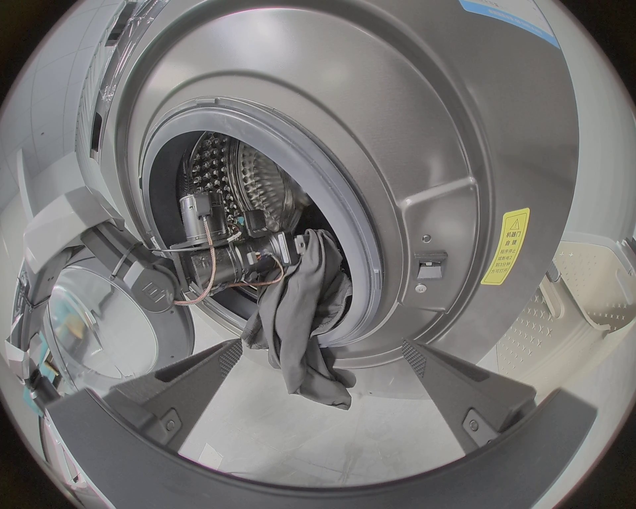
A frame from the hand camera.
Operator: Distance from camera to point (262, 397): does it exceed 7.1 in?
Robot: yep
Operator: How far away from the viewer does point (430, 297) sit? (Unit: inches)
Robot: 4.6 in
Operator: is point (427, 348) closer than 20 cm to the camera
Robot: yep
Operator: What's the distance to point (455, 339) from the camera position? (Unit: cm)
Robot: 13.2 cm
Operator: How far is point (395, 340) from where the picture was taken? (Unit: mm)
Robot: 170 mm
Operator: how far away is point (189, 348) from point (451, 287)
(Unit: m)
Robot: 0.468 m
